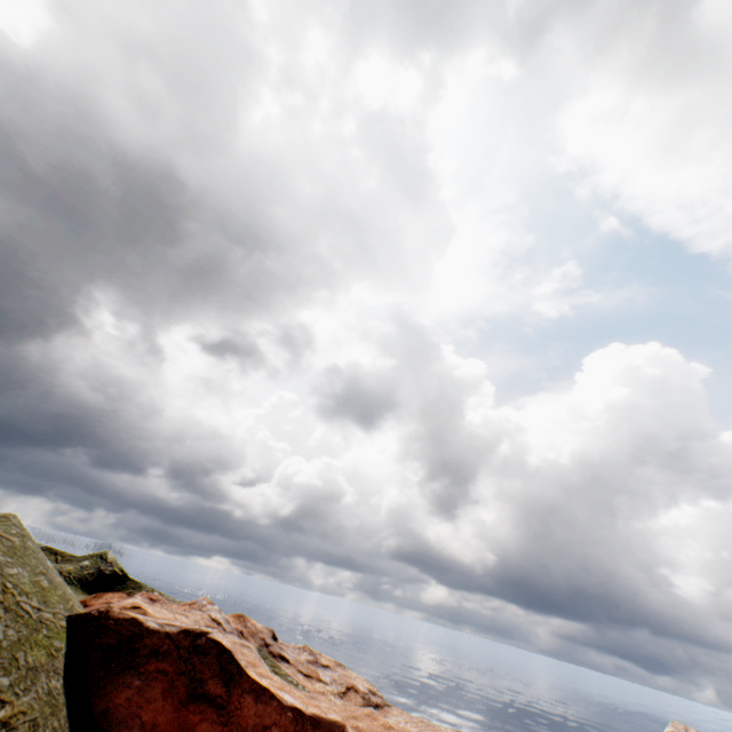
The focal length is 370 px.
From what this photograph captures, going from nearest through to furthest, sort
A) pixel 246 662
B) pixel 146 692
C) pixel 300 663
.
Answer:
pixel 146 692 → pixel 246 662 → pixel 300 663

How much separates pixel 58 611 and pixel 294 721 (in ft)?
57.5

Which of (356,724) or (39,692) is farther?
(356,724)

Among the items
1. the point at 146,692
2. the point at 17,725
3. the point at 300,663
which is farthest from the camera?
the point at 300,663

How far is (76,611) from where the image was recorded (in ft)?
86.0

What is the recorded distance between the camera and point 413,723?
3894cm

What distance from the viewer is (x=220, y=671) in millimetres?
24969

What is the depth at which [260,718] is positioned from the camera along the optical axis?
23.8 m

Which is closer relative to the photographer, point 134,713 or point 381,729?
point 134,713

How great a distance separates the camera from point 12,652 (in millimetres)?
20047

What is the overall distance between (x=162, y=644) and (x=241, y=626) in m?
16.1

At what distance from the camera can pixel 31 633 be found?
21828mm

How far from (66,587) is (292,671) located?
24.5m

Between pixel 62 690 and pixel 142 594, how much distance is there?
41.8ft

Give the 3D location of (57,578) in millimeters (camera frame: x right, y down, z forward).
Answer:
(-23463, 16150, 27859)

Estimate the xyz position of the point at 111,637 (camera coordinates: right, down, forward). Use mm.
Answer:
(-17166, 18323, 24688)

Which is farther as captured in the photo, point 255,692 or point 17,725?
point 255,692

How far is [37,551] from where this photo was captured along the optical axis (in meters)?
27.3

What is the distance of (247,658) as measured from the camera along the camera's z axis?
32406mm

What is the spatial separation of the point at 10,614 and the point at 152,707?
10.1 m

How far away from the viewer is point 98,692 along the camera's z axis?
22.6m

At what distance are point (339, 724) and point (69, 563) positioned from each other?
1418 inches

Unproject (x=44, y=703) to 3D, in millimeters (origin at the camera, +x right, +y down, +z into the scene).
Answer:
(-17333, 18195, 19703)
